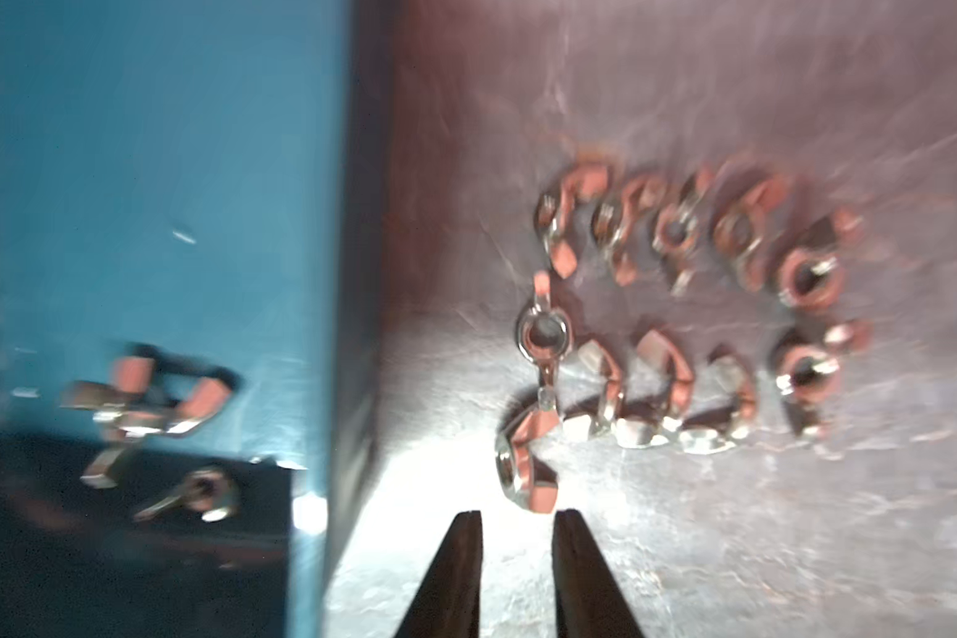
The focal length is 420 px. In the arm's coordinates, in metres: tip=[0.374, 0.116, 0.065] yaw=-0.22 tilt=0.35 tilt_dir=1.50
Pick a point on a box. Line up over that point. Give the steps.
Box: pixel (150, 128)
Spot straight below the gripper: (521, 446)
Error right in the picture ≈ -0.127 m
Error up in the picture ≈ 0.098 m
Picture right, in the arm's axes = (cos(yaw), sin(yaw)) = (cos(-0.22), sin(-0.22)) = (0.976, -0.218)
Picture up, in the arm's axes = (-sin(yaw), cos(yaw)) = (0.218, 0.976)
Move = error right × picture right + error up × picture up = -0.127 × (0.976, -0.218) + 0.098 × (0.218, 0.976) = (-0.103, 0.123) m
New position = tip + move = (0.374, 0.116) + (-0.103, 0.123) = (0.271, 0.239) m
Distance to move = √((-0.103)² + 0.123²) = 0.160 m
Lined up before the move (within 0.02 m)? 0.160 ≥ 0.02, so no
